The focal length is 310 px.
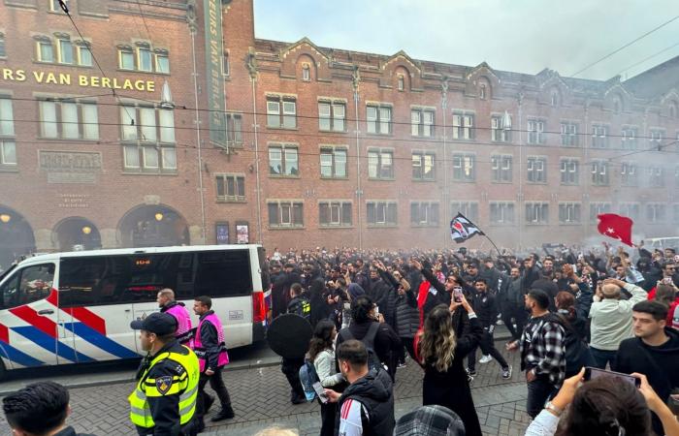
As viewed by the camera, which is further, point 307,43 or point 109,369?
point 307,43

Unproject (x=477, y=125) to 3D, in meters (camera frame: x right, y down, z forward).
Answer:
(11.06, -7.42, 25.06)

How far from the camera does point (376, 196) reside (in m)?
22.8

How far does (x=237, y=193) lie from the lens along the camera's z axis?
20.2 m

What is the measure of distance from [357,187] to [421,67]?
10.6 metres

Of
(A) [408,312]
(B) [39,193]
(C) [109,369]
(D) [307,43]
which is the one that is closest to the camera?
(A) [408,312]

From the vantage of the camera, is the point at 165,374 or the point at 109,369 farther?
the point at 109,369

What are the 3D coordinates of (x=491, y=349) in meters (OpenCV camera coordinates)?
(2.58, 2.24, 5.33)

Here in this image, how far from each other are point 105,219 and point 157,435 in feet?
64.1

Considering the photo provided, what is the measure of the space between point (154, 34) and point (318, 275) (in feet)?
63.4

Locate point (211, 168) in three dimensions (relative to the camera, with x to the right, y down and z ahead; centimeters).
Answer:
(-796, -312, 1953)

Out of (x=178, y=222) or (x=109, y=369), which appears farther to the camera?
(x=178, y=222)

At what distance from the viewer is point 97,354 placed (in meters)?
5.82

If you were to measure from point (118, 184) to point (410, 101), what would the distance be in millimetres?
20227

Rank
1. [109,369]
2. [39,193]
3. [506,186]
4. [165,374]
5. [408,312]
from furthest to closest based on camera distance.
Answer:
[506,186] → [39,193] → [109,369] → [408,312] → [165,374]

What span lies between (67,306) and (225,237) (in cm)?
1422

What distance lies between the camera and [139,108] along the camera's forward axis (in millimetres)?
18453

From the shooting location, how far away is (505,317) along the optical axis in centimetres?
660

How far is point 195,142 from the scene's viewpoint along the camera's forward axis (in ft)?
63.2

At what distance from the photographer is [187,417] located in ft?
8.48

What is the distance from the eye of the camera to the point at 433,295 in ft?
18.5

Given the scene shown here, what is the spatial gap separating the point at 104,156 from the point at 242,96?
8676mm

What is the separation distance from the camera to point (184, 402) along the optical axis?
2.53 meters
